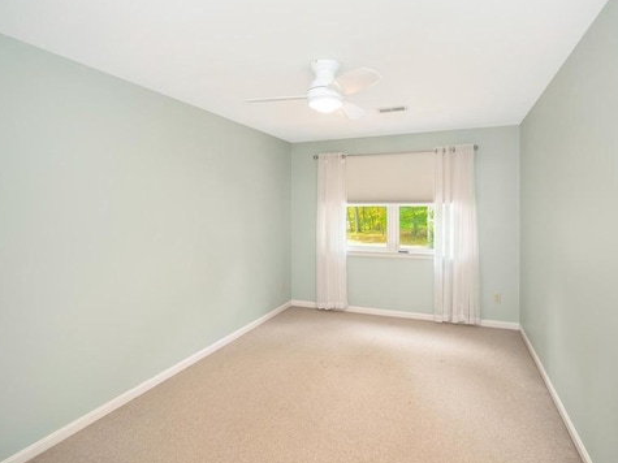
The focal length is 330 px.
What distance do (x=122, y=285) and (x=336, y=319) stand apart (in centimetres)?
262

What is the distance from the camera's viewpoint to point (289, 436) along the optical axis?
2228mm

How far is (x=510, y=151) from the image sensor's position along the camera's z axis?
12.3 feet

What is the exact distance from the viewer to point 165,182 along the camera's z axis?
3035 millimetres

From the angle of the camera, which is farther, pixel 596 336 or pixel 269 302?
pixel 269 302

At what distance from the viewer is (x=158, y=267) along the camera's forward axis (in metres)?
3.00

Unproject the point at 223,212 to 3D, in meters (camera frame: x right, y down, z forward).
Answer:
(-0.91, -0.21, 3.72)

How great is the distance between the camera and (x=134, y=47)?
83.7 inches

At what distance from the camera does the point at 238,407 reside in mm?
2589

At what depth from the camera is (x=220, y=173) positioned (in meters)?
3.65

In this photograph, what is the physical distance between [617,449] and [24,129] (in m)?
3.57

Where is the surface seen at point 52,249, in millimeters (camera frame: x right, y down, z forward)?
(-1604, 110, 2264)

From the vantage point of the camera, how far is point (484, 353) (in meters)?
3.28

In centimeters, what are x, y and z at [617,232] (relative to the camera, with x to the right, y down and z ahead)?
(142, 0, 140)

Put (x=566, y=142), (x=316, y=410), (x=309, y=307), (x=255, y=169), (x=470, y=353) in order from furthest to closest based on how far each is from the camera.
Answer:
(x=309, y=307)
(x=255, y=169)
(x=470, y=353)
(x=316, y=410)
(x=566, y=142)

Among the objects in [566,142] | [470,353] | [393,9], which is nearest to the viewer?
[393,9]

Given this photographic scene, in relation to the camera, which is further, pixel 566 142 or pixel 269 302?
pixel 269 302

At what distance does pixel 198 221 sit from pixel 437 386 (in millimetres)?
2672

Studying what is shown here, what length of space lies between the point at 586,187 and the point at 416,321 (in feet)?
9.45

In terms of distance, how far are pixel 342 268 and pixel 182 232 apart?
224 cm

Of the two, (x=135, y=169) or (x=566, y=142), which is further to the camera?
(x=135, y=169)

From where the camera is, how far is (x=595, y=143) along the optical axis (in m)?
1.62

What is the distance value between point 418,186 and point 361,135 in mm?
1035
